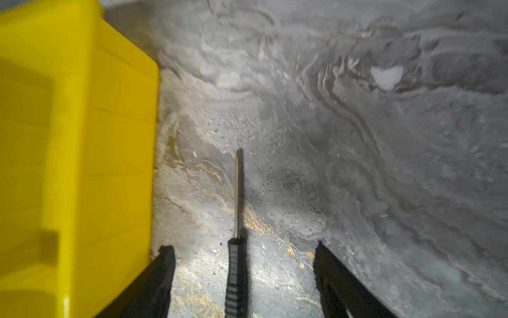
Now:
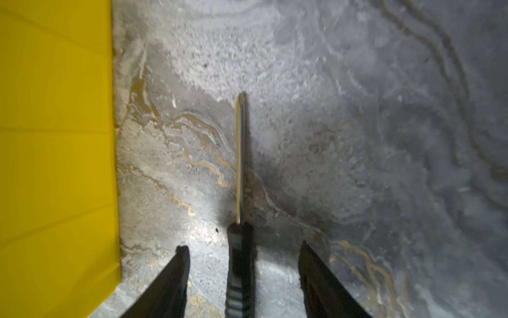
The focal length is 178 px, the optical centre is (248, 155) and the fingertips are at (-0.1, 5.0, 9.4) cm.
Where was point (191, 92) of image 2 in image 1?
[206, 147]
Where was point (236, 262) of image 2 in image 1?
[233, 265]
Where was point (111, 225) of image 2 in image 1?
[146, 239]
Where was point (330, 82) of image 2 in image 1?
[295, 144]
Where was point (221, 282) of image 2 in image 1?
[223, 285]
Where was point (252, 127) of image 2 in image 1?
[245, 171]
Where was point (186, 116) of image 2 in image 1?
[203, 163]
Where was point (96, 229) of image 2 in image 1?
[135, 242]
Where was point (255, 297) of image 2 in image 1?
[248, 297]
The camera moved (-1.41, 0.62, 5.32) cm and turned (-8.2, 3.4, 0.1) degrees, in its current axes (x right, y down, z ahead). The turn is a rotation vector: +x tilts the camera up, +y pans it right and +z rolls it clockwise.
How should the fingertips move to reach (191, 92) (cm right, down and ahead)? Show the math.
Match in image 1: (206, 147)
Lens distortion: small, but non-square pixels can throw off triangulation
Depth by eye ≈ 11.3 cm
Right of the camera ≈ -3.6 cm
Down from the camera ≈ -3.7 cm
Offset = (right, down, depth) - fingertips = (-3.6, -3.7, 11.3) - (-0.1, 5.0, 9.4) = (-3.5, -8.7, 1.9) cm
Between the fingers? no
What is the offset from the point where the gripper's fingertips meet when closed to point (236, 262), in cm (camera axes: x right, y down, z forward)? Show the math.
Match in image 1: (233, 265)
Lens distortion: small
Without the rotation = (233, 265) rotated by (8.2, -3.4, -0.1) degrees = (224, 233)
Parallax in y = 233 - 262 = -29 px
Pixels from centre = 233 - 155 = 78 px
Depth = (focal length × move down - pixels from centre × move ahead) / parallax = (178 × 0.62 - 78 × 5.32) / (-29) = (110.36 - 414.96) / (-29) = -304.6 / (-29) = 10.5 cm
Right of the camera ≈ -0.7 cm
Down from the camera ≈ 5.9 cm
Offset = (right, down, depth) - fingertips = (-0.7, 5.9, 10.5) - (-0.1, 5.0, 9.4) = (-0.6, 0.9, 1.1) cm
Between the fingers? maybe
